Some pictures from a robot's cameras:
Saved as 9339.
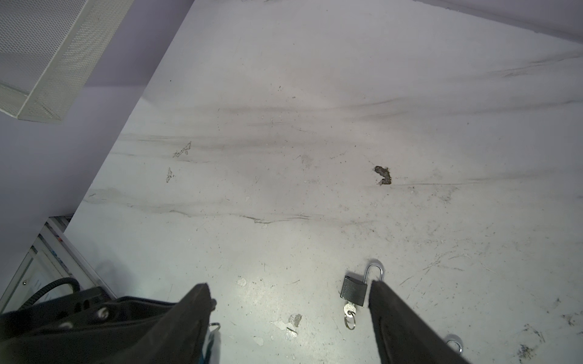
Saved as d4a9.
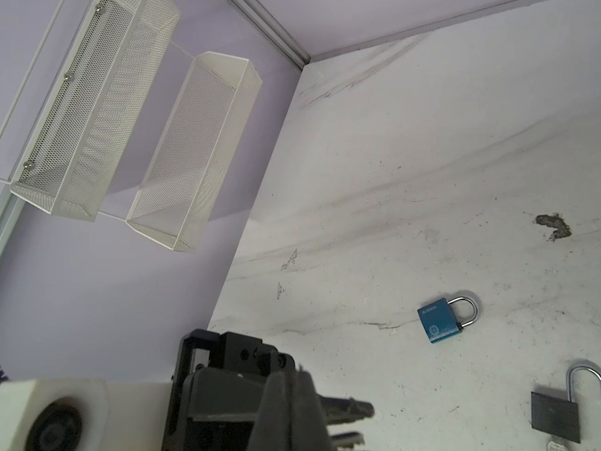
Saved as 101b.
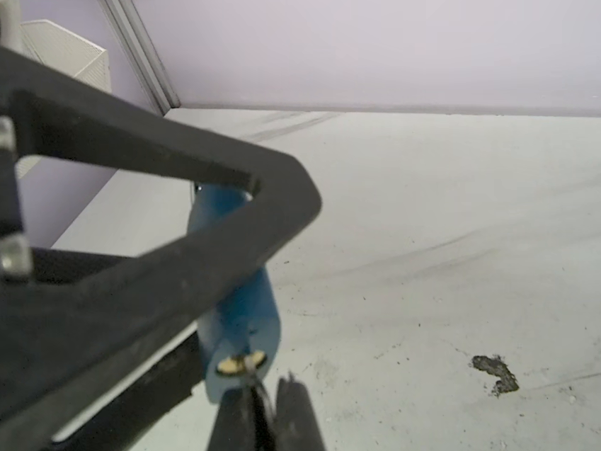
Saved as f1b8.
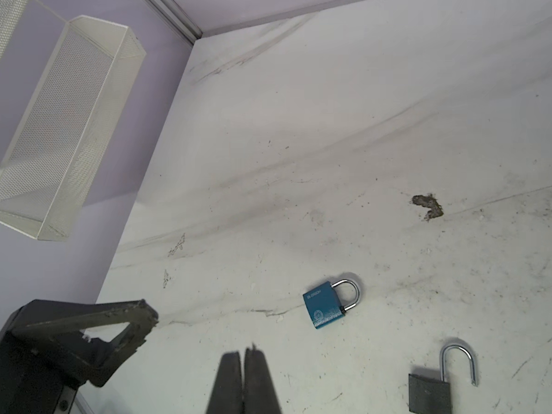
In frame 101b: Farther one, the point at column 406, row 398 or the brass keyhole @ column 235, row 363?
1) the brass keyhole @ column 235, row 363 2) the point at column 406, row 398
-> 2
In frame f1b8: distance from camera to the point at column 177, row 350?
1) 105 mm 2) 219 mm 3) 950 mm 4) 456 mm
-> 4
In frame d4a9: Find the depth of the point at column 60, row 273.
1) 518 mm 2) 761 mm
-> 1
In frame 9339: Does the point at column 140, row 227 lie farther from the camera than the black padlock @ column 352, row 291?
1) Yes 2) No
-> 1
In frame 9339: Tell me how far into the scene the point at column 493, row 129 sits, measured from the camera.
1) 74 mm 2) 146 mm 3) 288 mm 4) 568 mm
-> 3
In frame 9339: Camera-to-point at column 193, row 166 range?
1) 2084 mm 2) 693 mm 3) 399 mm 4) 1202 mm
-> 3
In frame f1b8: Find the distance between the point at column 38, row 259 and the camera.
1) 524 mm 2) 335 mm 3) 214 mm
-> 1
